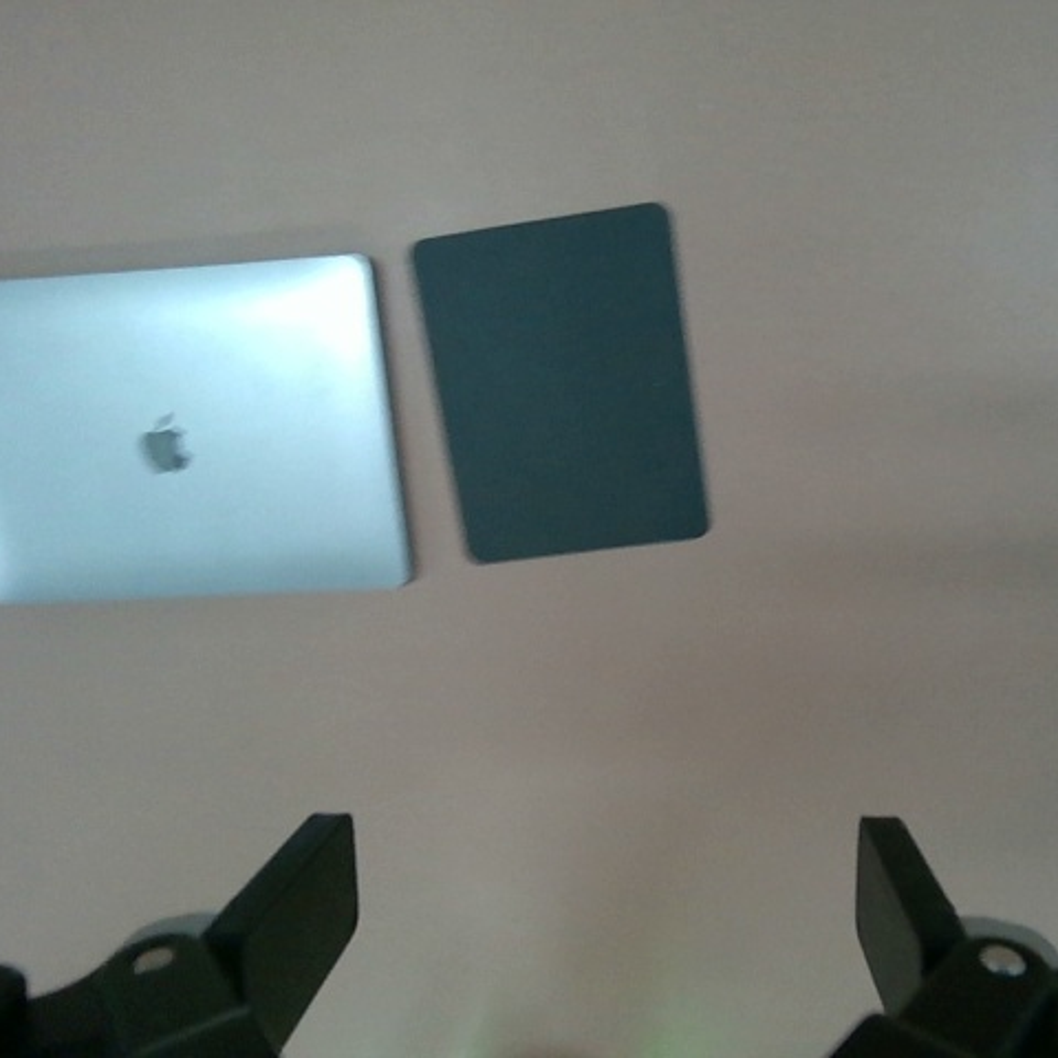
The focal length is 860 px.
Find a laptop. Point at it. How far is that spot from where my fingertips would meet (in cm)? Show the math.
Where the fingertips would meet: pixel (605, 861), depth ≈ 16.4 cm
Laptop: pixel (175, 430), depth ≈ 55.1 cm
Forward = object depth − fingertip depth = 55.1 − 16.4 = 38.7 cm
Right of the fingertips ≈ -30.4 cm
Down from the fingertips ≈ -13.2 cm
Total distance = √(forward² + right² + down²) = √(38.7² + (-30.4)² + (-13.2)²) = 51.0 cm
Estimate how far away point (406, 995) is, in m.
0.66
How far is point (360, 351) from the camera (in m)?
0.53
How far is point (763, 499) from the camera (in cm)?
55.1
